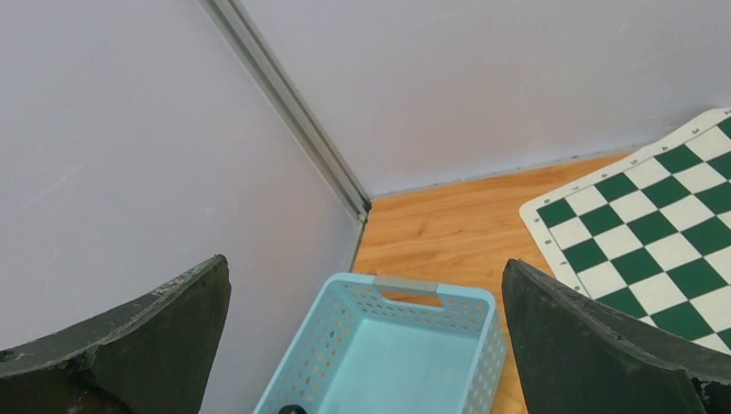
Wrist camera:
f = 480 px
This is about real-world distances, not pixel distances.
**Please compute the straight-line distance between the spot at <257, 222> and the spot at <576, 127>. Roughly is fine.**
Approximately 0.42 metres.

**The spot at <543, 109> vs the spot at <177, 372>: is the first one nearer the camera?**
Nope

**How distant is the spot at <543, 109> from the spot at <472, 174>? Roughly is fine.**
Somewhere around 0.14 metres.

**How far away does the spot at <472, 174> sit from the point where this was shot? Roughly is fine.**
Close to 0.70 metres.

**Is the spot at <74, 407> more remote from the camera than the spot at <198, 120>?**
Nope

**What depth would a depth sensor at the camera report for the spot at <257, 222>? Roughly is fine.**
It's about 0.59 metres away.

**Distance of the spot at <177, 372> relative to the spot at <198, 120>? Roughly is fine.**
Looks like 0.48 metres.

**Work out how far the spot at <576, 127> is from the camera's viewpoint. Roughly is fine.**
Roughly 0.61 metres.

